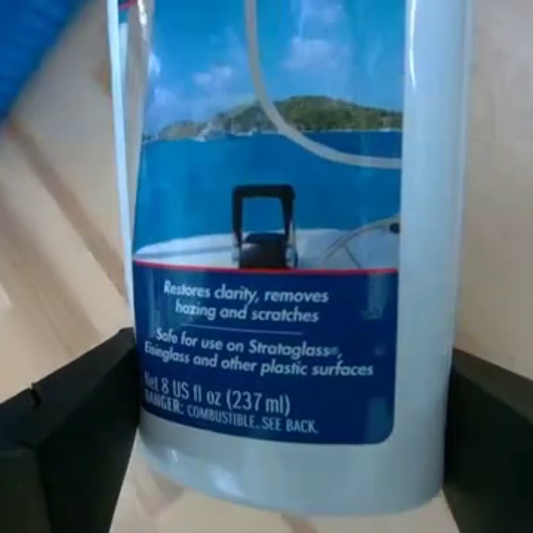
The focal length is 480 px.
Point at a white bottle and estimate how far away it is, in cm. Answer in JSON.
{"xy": [295, 296], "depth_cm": 7.4}
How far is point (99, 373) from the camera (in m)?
0.081
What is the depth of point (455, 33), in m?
0.073
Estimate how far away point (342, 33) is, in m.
0.069
